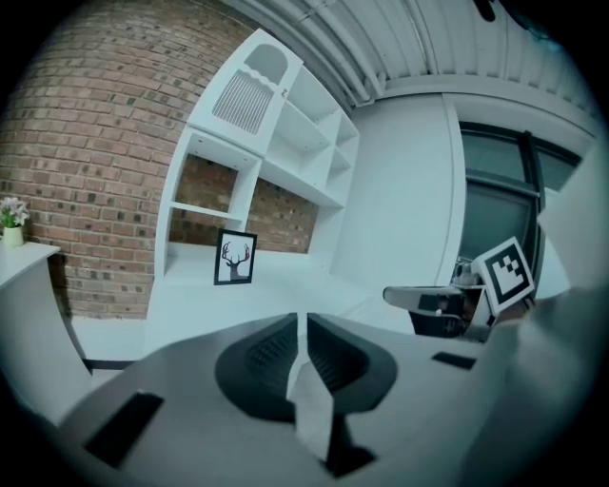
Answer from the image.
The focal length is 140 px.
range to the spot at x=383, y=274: 103.4 cm
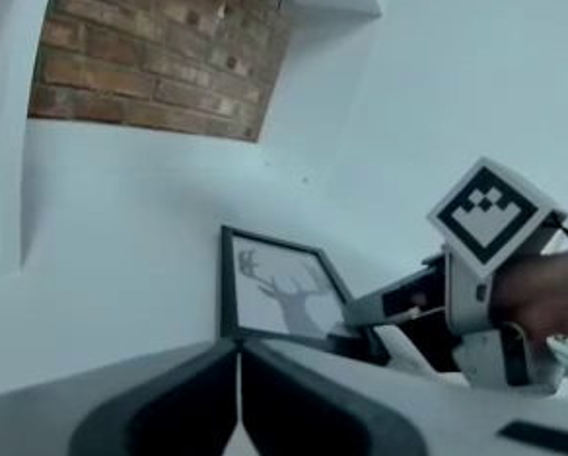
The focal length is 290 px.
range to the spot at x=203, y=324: 22.5 cm
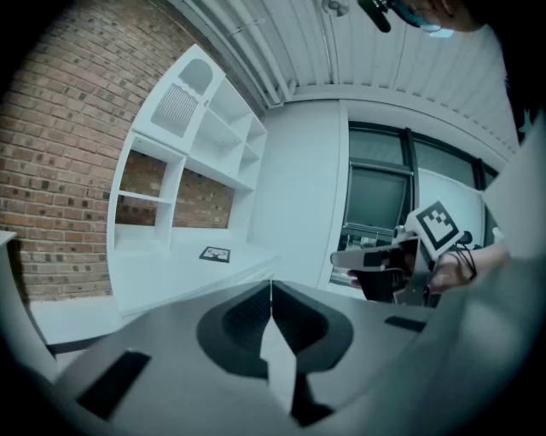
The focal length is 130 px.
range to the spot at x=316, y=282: 118.2 cm
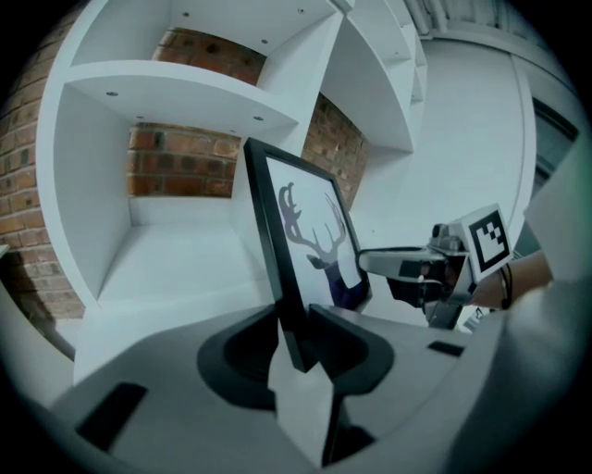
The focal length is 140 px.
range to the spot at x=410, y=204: 57.1 cm
